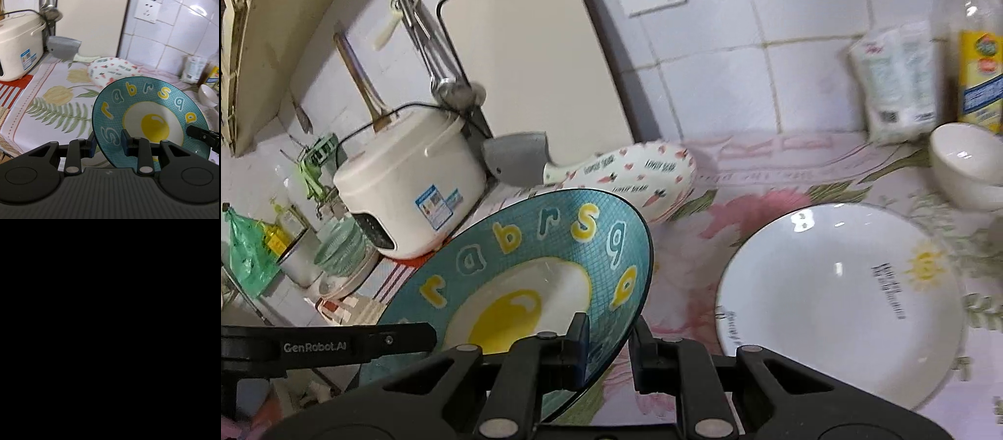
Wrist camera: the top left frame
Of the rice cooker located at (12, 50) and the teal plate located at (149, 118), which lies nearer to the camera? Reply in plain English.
Of the rice cooker located at (12, 50) and the teal plate located at (149, 118), the lower depth value goes to the teal plate.

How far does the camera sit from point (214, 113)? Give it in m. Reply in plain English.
Measured from the camera, point (214, 113) is 0.443m away.

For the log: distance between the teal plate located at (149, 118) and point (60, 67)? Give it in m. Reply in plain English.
In the real scene, the teal plate located at (149, 118) and point (60, 67) are separated by 0.386m, point to point.

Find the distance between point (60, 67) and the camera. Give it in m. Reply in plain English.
Point (60, 67) has a depth from the camera of 0.436m.

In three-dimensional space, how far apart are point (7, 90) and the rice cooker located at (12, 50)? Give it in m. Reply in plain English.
The real-world distance between point (7, 90) and the rice cooker located at (12, 50) is approximately 0.151m.

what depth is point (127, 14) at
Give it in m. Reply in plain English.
The camera's distance to point (127, 14) comes out to 0.378m.

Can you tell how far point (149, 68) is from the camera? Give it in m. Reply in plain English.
The distance between the lens and point (149, 68) is 0.544m.

